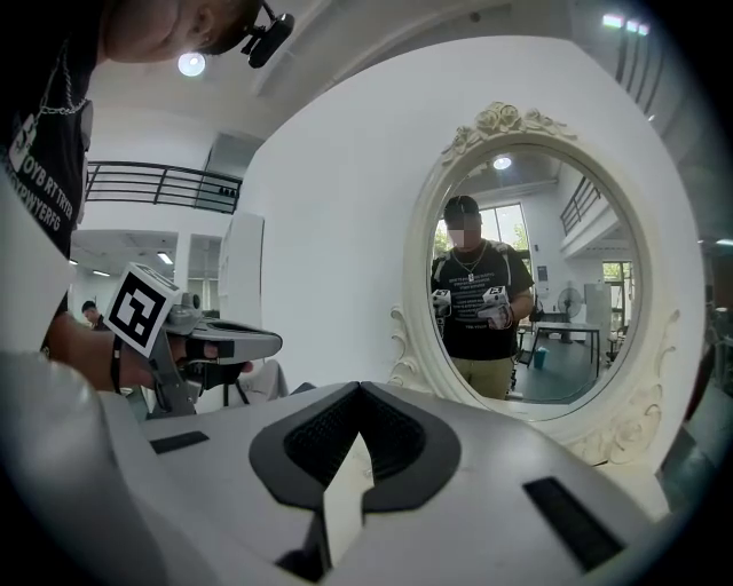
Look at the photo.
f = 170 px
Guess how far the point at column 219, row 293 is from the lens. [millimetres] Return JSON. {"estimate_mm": 1582}
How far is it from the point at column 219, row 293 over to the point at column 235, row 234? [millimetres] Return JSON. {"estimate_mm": 873}
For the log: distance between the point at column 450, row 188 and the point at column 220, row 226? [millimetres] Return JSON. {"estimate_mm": 3588}
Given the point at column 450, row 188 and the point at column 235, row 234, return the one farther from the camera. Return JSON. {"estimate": "point at column 235, row 234"}
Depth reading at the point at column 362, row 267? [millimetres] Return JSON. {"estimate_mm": 523}
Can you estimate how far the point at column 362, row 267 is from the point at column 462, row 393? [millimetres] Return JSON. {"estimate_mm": 420}
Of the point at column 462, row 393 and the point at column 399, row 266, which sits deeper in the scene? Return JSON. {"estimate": "point at column 399, row 266"}
